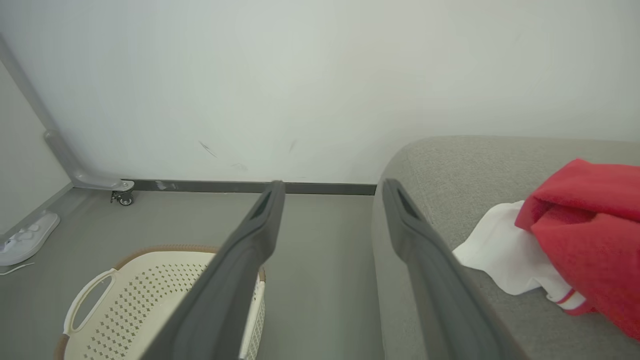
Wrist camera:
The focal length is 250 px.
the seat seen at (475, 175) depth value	315 millimetres
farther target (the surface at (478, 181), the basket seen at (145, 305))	The basket seen at (145, 305)
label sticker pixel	Not in frame
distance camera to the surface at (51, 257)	620 millimetres
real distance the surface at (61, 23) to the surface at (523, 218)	912 millimetres
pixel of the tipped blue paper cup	Not in this picture
